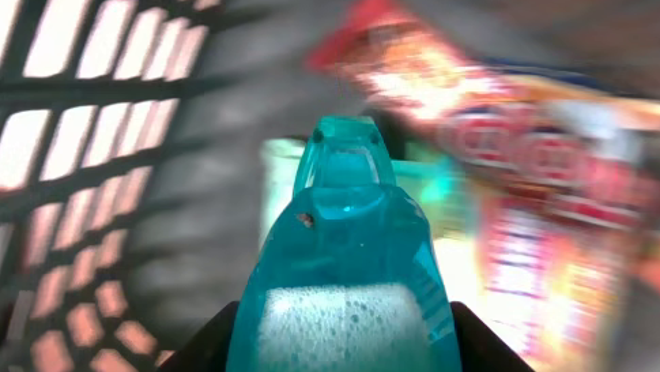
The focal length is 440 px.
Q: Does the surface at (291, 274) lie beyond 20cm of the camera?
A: No.
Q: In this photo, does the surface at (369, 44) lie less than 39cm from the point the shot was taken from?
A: Yes.
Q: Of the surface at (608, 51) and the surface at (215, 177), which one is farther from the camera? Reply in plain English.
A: Of the surface at (215, 177) and the surface at (608, 51), the one with the larger depth is the surface at (215, 177).
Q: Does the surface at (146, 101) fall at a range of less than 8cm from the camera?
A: No.
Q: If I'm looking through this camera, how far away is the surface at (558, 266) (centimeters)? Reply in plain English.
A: The camera's distance to the surface at (558, 266) comes out to 21.6cm.
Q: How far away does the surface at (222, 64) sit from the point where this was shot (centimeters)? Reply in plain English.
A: Seen from the camera, the surface at (222, 64) lies at a depth of 22.1cm.
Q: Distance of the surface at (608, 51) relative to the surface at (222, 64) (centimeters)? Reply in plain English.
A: Straight-line distance, the surface at (222, 64) to the surface at (608, 51): 17.7cm.
